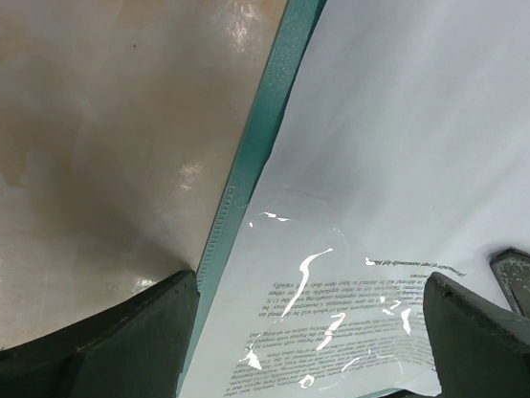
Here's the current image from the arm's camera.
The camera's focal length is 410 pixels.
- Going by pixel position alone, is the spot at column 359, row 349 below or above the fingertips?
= Below
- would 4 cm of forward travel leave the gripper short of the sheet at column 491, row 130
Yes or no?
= Yes
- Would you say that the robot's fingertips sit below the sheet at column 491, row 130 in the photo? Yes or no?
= Yes
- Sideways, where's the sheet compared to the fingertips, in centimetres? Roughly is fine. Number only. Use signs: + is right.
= 8
